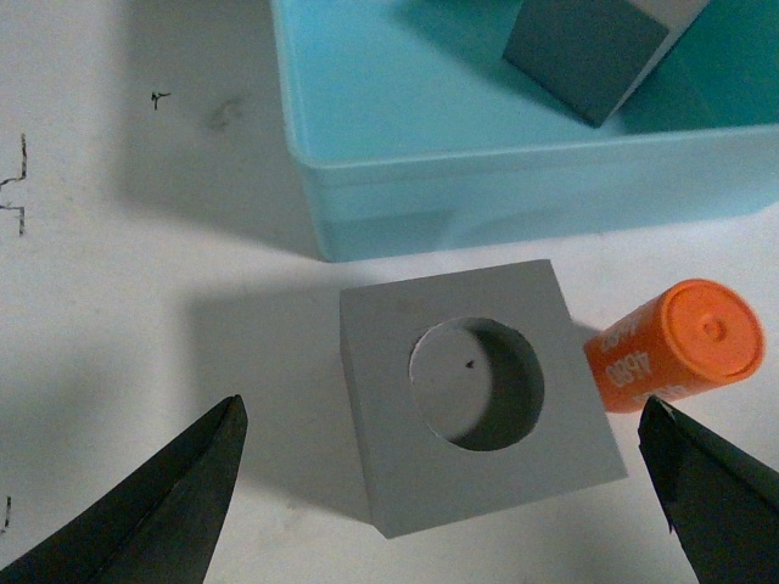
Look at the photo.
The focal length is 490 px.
Is the blue box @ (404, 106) less than 10 centimeters from where the fingers end?
No
Left of the end effector or right of it, where's the orange cylinder?
right
Distance from the jaw tips to the orange cylinder along the approach axis? I need it in cm. Digits only.
8
